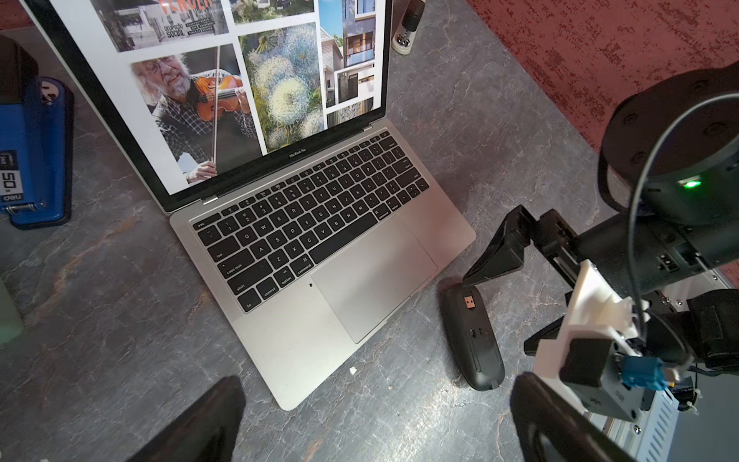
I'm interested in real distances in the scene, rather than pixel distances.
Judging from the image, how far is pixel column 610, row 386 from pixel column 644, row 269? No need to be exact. roughly 9 cm
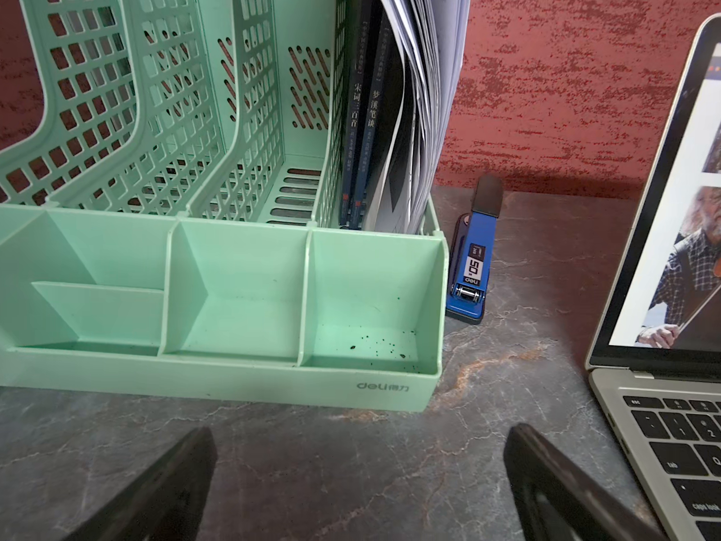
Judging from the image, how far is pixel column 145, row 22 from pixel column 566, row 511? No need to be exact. roughly 39 cm
